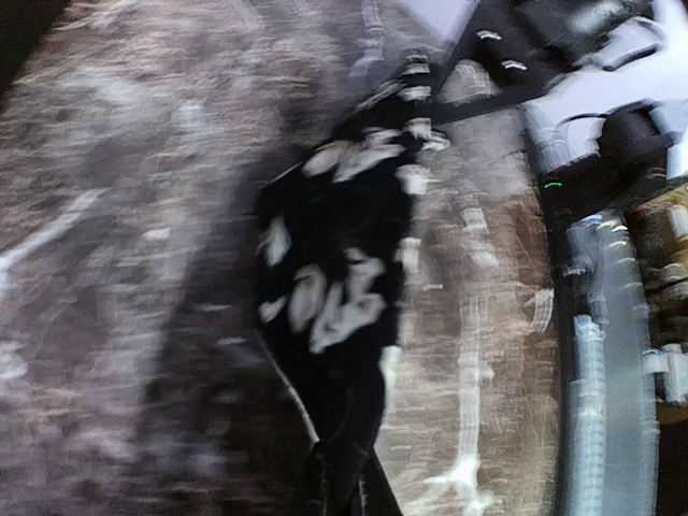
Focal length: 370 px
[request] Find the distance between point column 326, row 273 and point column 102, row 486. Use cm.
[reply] 9.7
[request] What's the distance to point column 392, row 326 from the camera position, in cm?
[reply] 9.4
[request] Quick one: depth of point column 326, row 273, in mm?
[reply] 113
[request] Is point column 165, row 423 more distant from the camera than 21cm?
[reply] no
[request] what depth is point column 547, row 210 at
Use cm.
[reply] 33.6
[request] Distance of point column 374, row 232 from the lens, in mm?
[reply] 114
